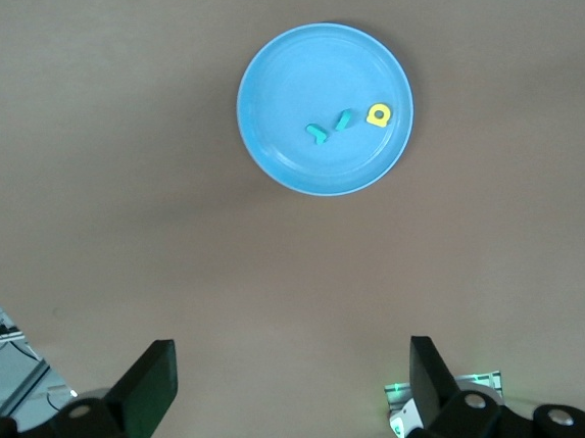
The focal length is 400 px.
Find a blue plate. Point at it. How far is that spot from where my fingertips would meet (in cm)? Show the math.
Where the fingertips would meet: pixel (295, 346), depth ≈ 16.4 cm
Blue plate: pixel (319, 70), depth ≈ 44.1 cm
Ahead = object depth − fingertip depth = 44.1 − 16.4 = 27.7 cm
Right of the fingertips ≈ 0.8 cm
Down from the fingertips ≈ -20.3 cm
Straight-line distance = √(ahead² + right² + down²) = √(27.7² + 0.8² + (-20.3)²) = 34.4 cm
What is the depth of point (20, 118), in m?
0.495
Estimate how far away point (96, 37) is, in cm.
44.3
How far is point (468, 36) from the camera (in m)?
0.419
